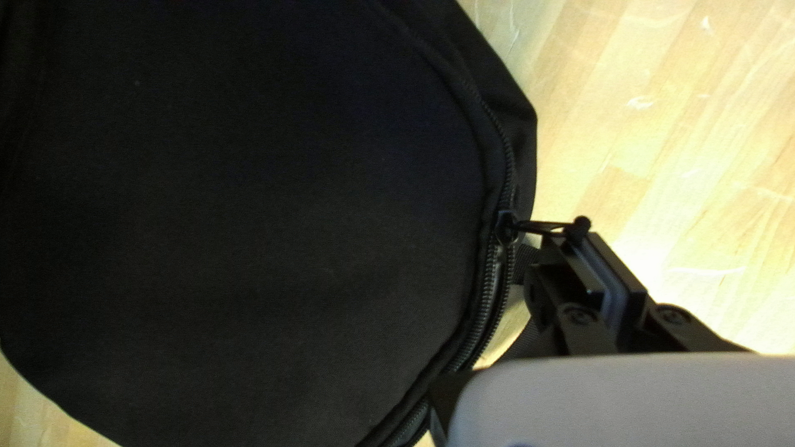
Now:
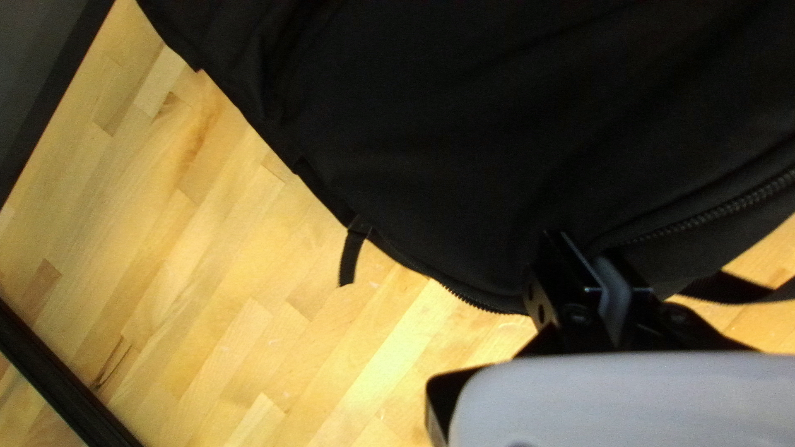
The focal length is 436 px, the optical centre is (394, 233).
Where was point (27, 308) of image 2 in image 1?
out of view
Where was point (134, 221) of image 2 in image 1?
out of view
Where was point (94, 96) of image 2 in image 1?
out of view
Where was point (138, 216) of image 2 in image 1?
out of view
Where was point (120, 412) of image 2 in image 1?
out of view
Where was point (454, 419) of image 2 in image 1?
on the gripper
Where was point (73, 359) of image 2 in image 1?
out of view
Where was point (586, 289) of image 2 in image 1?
on the gripper
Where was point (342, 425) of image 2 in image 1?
out of view
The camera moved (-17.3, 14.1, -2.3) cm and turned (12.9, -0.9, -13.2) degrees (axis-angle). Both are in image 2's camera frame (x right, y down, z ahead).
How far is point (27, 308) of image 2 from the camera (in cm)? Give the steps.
Same point in image 1: out of view, so can't triangulate
Depth by eye ~ 43.1 cm
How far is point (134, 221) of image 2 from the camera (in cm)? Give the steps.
Same point in image 1: out of view, so can't triangulate
Depth by eye ~ 39.8 cm
